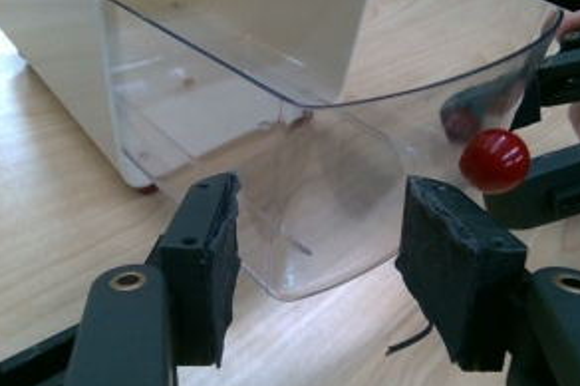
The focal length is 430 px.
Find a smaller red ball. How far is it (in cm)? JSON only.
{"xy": [495, 154], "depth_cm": 10.2}
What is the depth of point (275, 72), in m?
0.278
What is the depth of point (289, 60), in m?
0.287
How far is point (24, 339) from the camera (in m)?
0.139
